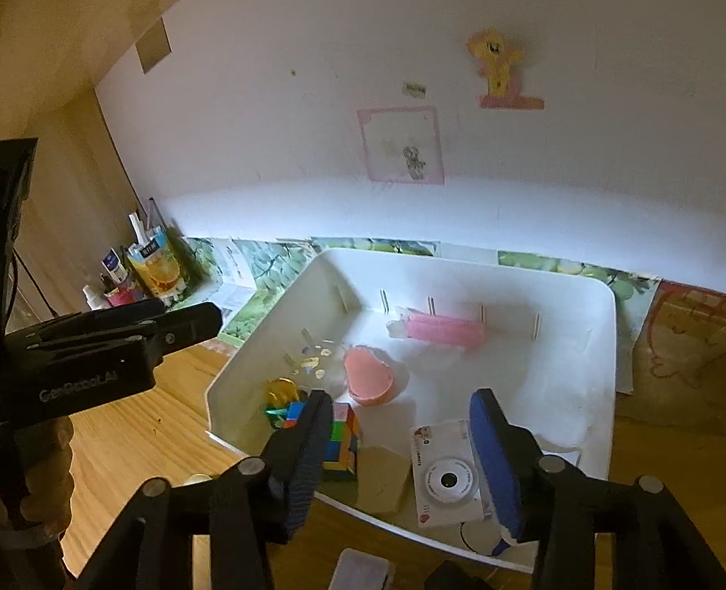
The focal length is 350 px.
**Give the depth of the white bin at (603, 361) relative to the camera.
Options: 221 mm | 145 mm | 337 mm | 96 mm**
221 mm

**Tell me the distance from the camera to the point at (322, 285).
Options: 617 mm | 401 mm**
401 mm

**I'd like the distance from the camera to the point at (570, 128).
Options: 194 mm | 301 mm**
194 mm

